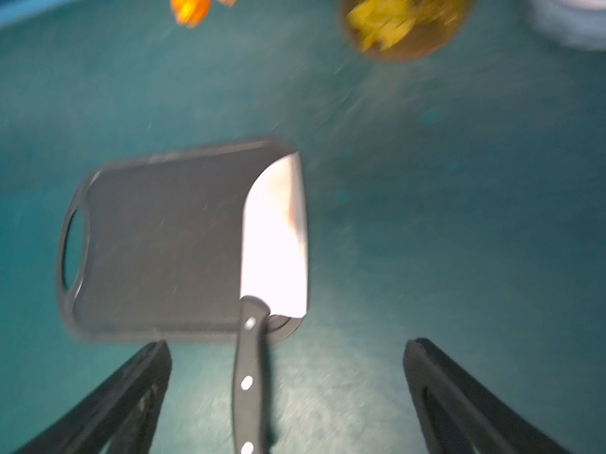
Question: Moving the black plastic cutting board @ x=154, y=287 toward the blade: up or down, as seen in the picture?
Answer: up

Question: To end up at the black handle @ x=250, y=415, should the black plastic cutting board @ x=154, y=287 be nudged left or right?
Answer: right

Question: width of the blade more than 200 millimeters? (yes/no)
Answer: no

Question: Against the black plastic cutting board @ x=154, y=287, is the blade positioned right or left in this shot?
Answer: right

